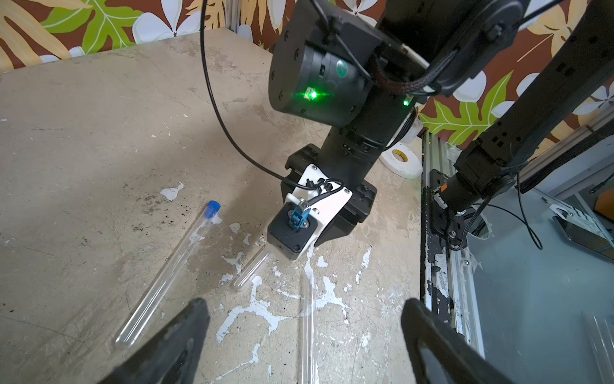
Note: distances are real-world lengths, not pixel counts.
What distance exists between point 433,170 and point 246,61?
0.557 meters

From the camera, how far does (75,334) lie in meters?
0.187

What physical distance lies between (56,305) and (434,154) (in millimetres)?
739

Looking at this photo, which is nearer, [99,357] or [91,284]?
[99,357]

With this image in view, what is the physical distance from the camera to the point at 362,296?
0.291 metres

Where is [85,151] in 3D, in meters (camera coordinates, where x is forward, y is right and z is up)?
(0.289, -0.296, 0.048)

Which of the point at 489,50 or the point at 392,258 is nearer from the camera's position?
the point at 489,50

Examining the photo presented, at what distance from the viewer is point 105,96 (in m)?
0.358

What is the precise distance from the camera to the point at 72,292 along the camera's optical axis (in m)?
0.202

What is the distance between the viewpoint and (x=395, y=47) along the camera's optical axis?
146 mm

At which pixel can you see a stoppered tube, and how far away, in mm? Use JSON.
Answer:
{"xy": [166, 276], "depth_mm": 234}

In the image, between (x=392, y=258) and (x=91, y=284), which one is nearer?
(x=91, y=284)

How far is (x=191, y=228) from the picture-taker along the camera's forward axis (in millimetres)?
272

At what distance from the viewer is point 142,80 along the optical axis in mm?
410

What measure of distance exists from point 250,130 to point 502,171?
442 millimetres

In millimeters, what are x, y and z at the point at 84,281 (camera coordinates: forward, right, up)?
(209, -216, -84)

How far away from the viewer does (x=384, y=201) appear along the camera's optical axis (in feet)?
1.384

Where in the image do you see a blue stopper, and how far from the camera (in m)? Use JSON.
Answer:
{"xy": [212, 208], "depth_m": 0.283}
